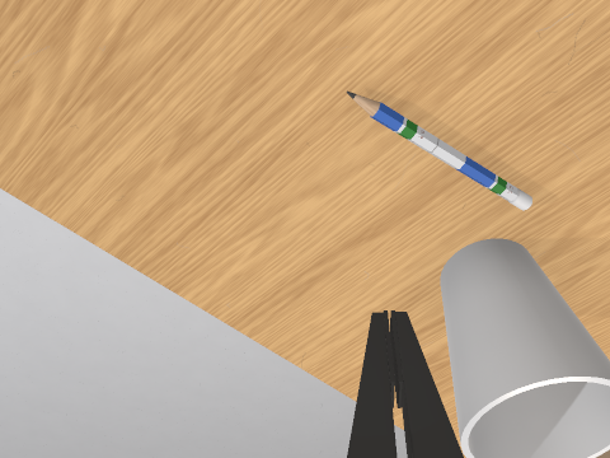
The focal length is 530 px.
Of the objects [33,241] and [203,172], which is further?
[33,241]

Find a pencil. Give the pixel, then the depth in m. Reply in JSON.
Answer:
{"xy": [442, 152], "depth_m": 0.220}

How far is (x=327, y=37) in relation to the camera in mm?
198

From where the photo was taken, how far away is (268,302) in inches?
11.20

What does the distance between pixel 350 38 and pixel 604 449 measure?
197mm

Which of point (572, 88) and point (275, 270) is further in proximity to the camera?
point (275, 270)

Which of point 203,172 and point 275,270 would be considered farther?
point 275,270

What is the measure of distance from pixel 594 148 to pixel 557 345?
0.304ft

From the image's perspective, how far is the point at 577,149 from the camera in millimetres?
227

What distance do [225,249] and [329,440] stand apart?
5.903ft

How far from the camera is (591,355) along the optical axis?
192mm

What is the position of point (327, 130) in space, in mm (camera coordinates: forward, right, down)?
(222, 9, -41)

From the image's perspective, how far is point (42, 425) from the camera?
179.3 centimetres

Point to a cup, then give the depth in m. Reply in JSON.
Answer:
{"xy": [521, 353], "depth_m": 0.195}

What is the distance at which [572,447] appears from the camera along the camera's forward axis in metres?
0.222

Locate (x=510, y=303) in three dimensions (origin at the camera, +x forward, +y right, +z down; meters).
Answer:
(0.218, 0.087, 0.032)

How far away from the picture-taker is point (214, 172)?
9.22 inches

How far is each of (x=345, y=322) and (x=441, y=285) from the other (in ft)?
0.195

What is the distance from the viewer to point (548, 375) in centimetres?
18.3
